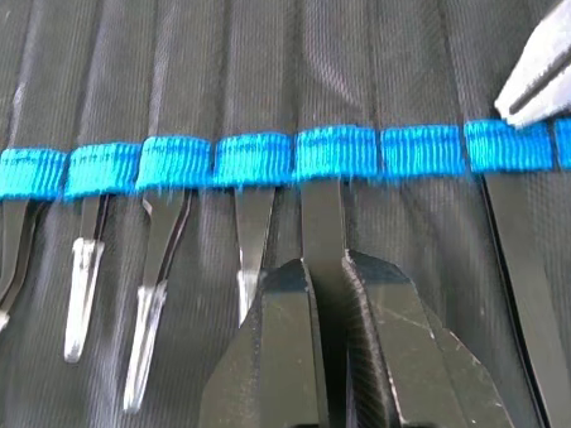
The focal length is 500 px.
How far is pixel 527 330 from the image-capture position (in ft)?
0.309

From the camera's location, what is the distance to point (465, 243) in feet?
0.332

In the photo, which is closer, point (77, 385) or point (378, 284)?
point (378, 284)

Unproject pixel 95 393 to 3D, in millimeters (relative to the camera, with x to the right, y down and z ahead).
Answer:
(-40, 38, 103)

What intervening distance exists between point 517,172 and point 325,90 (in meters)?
0.045

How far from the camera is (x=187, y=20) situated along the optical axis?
129 millimetres

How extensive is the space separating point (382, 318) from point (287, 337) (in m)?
0.013

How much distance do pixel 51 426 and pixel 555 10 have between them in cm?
13.5

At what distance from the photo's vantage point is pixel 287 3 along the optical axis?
0.414 feet

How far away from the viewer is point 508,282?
0.098m

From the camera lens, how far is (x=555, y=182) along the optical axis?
101mm

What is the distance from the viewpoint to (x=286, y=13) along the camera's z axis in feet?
0.411

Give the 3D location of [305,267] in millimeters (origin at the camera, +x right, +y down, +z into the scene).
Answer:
(3, 10, 89)

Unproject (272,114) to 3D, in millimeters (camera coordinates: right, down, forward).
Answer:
(-3, -23, 115)

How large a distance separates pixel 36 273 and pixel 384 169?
83 millimetres

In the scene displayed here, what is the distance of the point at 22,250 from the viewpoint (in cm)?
11.6

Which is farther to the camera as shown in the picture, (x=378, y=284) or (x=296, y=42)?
(x=296, y=42)

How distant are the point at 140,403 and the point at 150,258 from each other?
0.030 metres

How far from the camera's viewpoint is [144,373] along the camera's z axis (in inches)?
4.01

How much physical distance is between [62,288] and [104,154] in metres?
0.033
